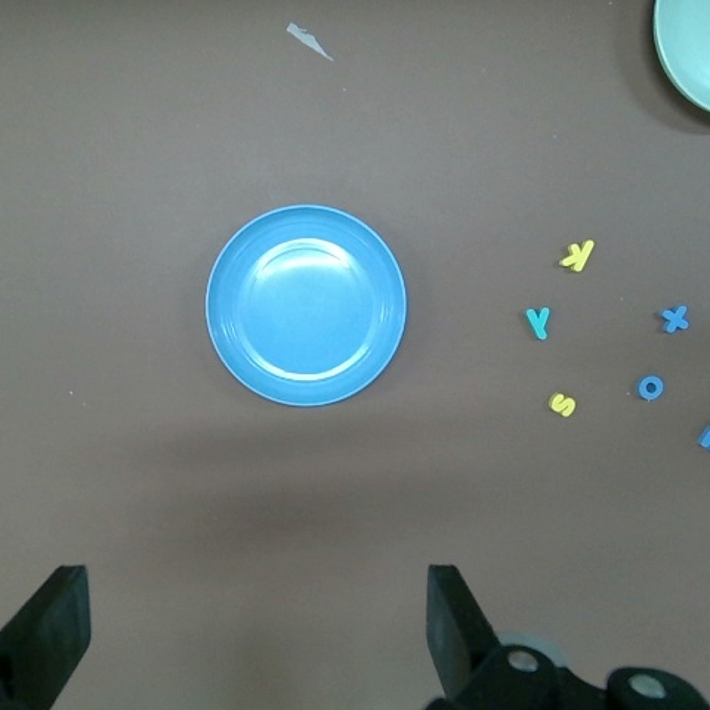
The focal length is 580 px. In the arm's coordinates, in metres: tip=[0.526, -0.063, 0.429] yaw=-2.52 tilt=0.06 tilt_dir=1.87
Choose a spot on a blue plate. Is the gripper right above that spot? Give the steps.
Blue plate: pixel (306, 305)
Spot straight below the gripper: (294, 360)
Offset right in the picture ~ 0.013 m
Offset up in the picture ~ 0.056 m
Picture right, in the arm's axes = (cos(yaw), sin(yaw)) = (cos(-2.52), sin(-2.52)) = (-0.813, -0.582)
Picture up, in the arm's axes = (-sin(yaw), cos(yaw)) = (0.582, -0.813)
Move = offset right * picture right + offset up * picture up = 0.013 * (-0.813, -0.582) + 0.056 * (0.582, -0.813) = (0.022, -0.053) m
New position = tip + move = (0.526, -0.063) + (0.022, -0.053) = (0.548, -0.116) m
Length of the move = sqrt(0.022**2 + (-0.053)**2) = 0.057 m
Lined up (within 0.02 m)? 0.057 >= 0.02, so no
